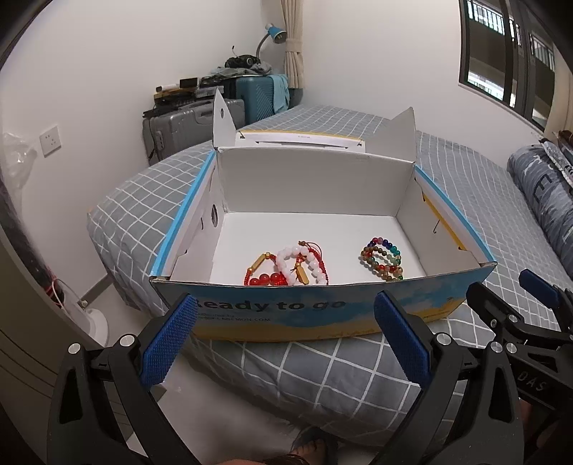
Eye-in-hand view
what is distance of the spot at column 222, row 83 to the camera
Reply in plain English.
Approximately 87.4 cm.
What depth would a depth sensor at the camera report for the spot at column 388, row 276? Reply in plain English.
28.2 cm or so.
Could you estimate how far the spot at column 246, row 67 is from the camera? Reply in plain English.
91.4 cm.
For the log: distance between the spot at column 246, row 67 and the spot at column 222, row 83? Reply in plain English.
18.4 cm or so.
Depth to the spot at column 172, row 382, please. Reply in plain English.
It's about 57.6 cm away.
